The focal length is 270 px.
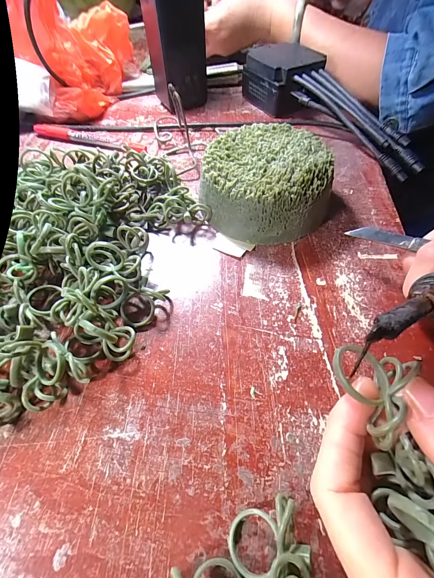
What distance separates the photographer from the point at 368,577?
0.08 metres

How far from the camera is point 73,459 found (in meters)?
0.14

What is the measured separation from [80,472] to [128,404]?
0.04m

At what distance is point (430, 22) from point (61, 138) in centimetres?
41.3

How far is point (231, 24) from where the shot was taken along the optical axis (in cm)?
35.2

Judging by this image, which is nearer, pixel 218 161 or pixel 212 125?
pixel 218 161

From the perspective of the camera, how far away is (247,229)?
208mm

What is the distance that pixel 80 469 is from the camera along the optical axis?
0.13 metres

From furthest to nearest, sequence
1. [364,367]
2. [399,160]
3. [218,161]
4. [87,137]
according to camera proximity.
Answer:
[87,137] > [399,160] > [218,161] > [364,367]

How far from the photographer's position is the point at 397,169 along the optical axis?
26.4 cm

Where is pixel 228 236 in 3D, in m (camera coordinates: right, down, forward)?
(0.010, -0.043, 0.222)

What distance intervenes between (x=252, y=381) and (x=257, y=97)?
1.150ft

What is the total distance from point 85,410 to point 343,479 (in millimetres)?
128

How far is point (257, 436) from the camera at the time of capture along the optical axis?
140 millimetres

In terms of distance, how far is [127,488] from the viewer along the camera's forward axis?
0.13 metres

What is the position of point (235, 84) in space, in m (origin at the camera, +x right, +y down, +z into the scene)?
(0.026, -0.287, 0.385)

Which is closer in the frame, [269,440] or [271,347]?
[269,440]

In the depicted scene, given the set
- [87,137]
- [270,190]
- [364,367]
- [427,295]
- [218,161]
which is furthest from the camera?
[87,137]

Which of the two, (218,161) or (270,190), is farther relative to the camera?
(218,161)

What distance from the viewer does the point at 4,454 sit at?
13.9 centimetres

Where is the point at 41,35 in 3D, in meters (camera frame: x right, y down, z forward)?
(-0.187, -0.269, 0.291)

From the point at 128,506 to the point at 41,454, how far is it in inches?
2.07
